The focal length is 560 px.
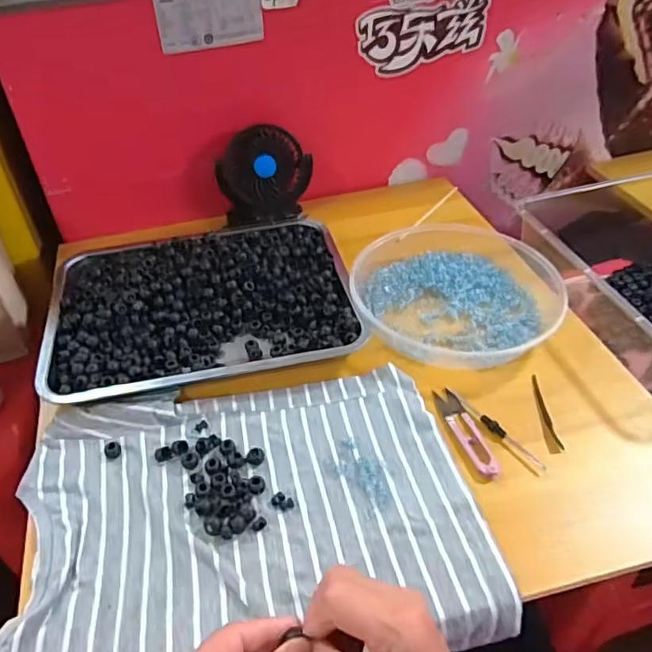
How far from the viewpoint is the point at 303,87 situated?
0.739 metres

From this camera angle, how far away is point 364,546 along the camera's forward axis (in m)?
0.468

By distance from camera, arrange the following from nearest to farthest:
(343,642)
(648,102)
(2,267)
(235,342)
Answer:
(343,642), (235,342), (2,267), (648,102)

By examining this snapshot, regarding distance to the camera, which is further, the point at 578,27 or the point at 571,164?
the point at 571,164

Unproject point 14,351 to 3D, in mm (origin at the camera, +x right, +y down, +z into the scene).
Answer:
(-407, 34, 702)

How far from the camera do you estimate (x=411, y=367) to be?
606 millimetres

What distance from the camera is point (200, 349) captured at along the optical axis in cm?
61.8

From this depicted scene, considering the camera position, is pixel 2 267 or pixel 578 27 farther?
pixel 578 27

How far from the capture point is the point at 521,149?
3.031 ft

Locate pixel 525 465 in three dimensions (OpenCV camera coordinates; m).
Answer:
(0.174, 0.123, 0.523)

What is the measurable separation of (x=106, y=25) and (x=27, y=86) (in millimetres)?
120

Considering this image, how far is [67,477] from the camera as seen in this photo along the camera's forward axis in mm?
507

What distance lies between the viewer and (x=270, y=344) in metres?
0.623

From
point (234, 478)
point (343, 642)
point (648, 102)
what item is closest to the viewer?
point (343, 642)

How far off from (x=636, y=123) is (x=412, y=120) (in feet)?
1.314

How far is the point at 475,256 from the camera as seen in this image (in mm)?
718

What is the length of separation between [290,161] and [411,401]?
0.362 metres

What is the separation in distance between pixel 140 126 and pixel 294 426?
0.432 metres

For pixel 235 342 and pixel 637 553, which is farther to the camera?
pixel 235 342

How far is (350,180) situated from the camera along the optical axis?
84.7 centimetres

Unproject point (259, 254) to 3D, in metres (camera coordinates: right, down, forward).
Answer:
(-0.084, -0.088, 0.687)

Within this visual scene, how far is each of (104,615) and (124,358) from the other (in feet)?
0.799

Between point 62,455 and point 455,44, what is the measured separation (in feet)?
2.309
